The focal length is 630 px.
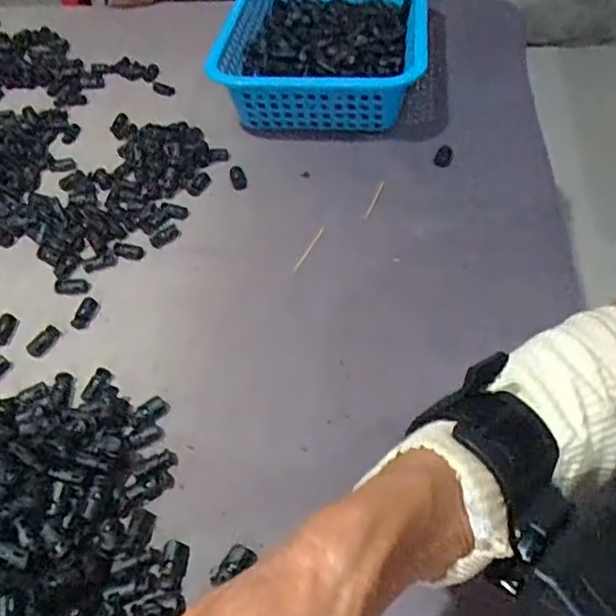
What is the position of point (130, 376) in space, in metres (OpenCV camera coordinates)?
(-0.136, 0.052, 0.482)

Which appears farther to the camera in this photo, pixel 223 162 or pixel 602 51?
pixel 602 51

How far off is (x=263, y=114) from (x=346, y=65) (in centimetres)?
10.4

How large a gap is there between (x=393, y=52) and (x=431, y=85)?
65 millimetres

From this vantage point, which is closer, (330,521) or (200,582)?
(330,521)

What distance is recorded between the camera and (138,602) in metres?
0.375

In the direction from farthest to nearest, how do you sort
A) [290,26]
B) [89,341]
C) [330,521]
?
[290,26] → [89,341] → [330,521]

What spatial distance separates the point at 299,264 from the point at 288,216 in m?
0.077

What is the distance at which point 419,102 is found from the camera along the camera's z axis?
645 millimetres

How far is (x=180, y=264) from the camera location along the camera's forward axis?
0.557 metres

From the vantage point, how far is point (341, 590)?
0.183 metres

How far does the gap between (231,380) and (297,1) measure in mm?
531

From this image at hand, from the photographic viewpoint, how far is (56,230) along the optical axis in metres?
0.575

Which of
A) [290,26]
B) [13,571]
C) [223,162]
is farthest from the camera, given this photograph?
[290,26]

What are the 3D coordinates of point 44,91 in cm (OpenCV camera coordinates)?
(-32.4, -26.7, 75.4)

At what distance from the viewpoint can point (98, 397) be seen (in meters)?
0.452

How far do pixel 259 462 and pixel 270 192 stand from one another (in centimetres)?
28.1

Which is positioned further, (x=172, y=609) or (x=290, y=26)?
(x=290, y=26)

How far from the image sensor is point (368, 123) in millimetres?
642

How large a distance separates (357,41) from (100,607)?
0.595m

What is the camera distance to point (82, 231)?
57.4cm

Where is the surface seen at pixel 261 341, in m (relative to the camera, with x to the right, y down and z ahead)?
(-0.036, 0.026, 0.493)

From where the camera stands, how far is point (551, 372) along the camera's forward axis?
0.279m
